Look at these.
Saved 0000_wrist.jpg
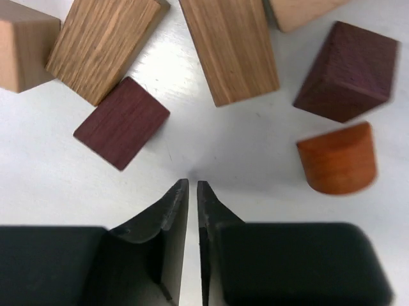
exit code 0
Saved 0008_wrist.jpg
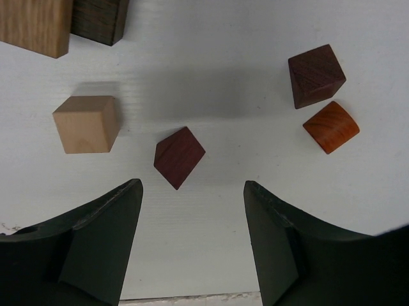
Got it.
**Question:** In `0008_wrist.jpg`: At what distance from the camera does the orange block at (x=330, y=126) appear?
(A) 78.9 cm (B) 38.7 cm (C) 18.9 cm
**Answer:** (C) 18.9 cm

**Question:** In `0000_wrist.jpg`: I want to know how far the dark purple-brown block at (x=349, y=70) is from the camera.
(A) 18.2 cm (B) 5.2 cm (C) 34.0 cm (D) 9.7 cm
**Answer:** (D) 9.7 cm

